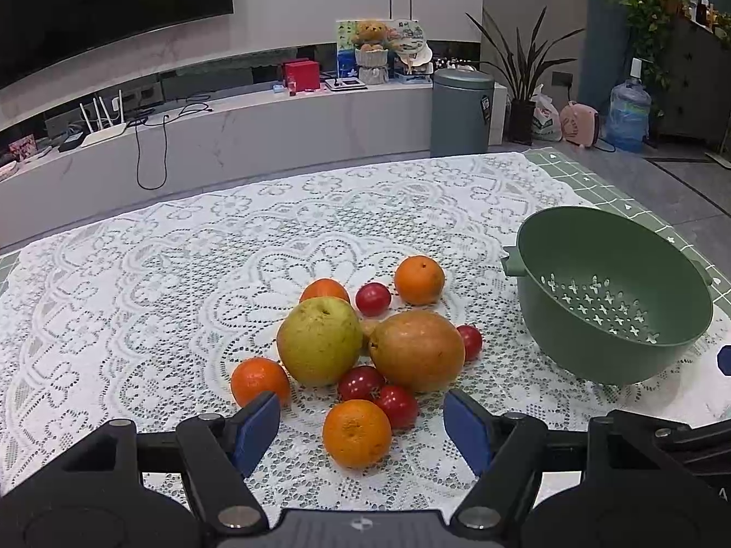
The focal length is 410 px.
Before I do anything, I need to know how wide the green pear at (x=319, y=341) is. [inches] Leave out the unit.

2.6

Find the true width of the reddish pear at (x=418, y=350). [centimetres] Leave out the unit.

6.8

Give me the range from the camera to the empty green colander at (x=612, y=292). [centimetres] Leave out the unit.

38.7

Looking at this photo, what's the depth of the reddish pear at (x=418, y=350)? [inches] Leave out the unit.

10.9

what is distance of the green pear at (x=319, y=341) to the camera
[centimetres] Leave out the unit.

27.8

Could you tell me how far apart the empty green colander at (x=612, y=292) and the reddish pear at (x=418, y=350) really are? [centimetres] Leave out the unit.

26.3

